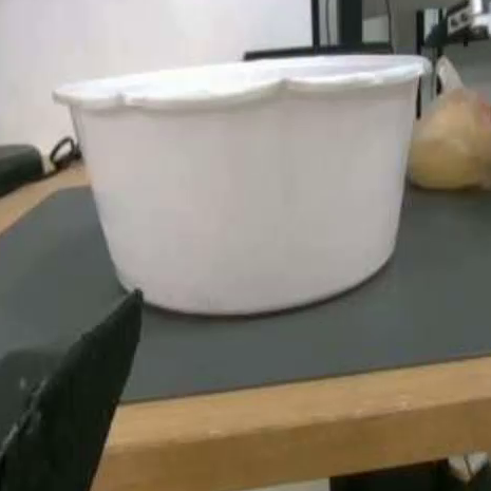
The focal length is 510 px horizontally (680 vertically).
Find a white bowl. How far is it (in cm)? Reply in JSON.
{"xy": [246, 181], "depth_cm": 25.5}
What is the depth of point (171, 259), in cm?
27.5
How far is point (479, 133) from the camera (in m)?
0.446
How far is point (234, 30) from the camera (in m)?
0.786
